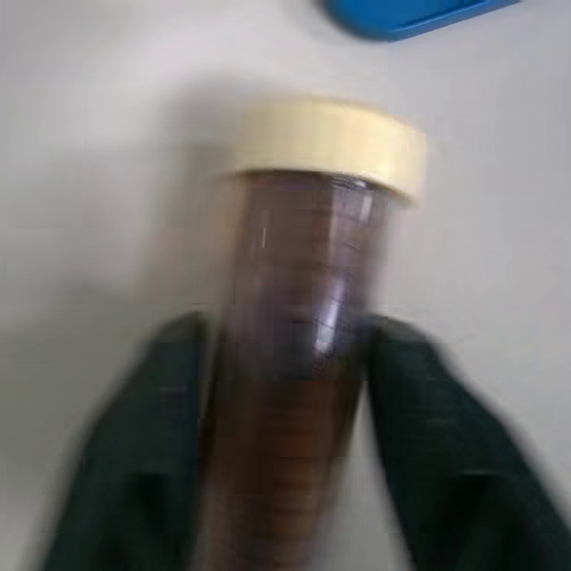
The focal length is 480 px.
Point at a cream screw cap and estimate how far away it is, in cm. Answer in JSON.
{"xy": [292, 133], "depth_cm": 7.7}
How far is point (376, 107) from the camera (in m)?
0.11
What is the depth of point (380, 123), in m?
0.08
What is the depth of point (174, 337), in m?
0.09
